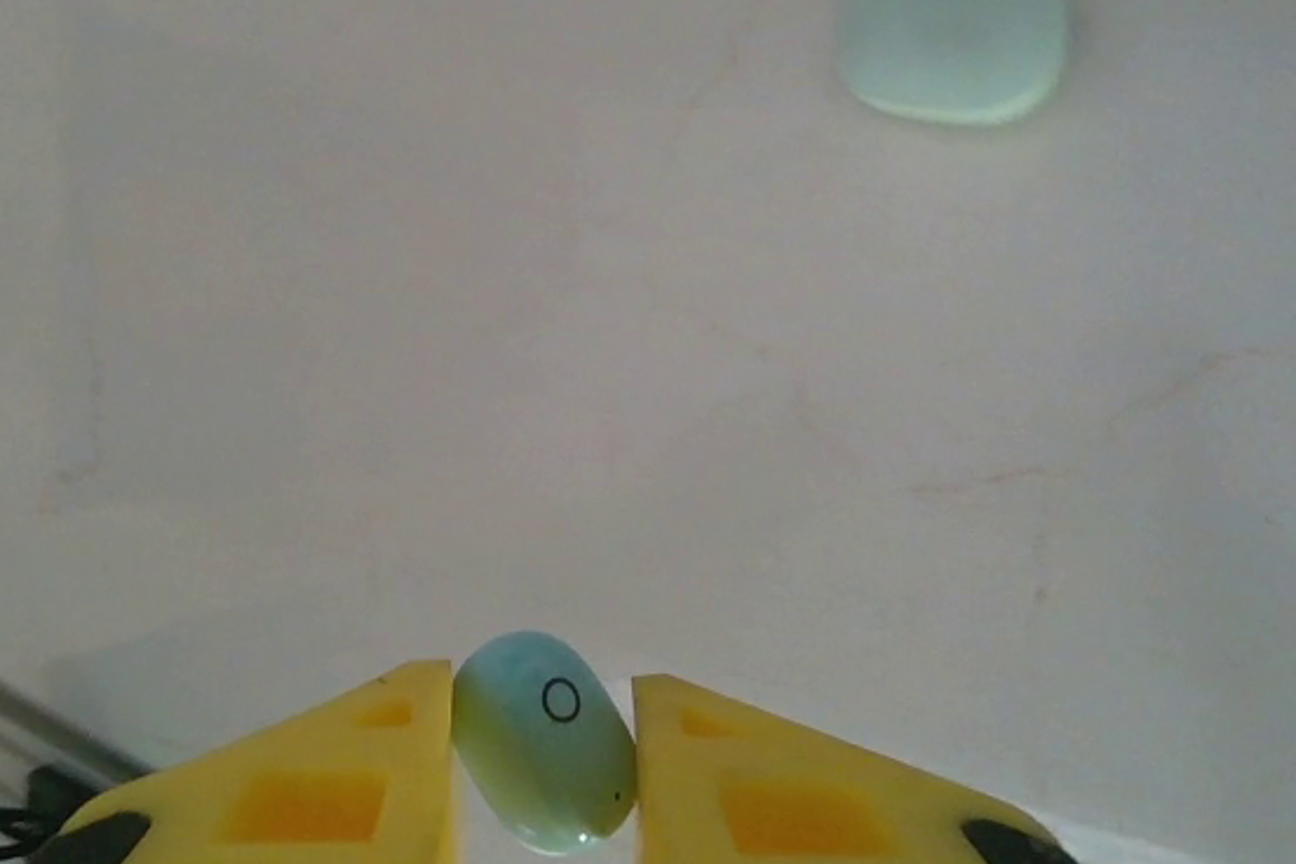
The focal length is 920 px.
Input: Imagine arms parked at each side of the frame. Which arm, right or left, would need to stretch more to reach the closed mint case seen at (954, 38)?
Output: Left.
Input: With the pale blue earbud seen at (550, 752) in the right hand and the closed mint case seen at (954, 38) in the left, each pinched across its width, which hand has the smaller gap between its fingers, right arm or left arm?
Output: Right arm.
